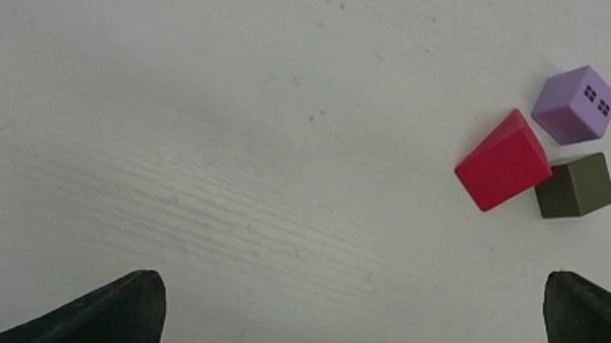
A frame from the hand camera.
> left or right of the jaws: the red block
right
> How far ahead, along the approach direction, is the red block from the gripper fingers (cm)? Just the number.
15.2
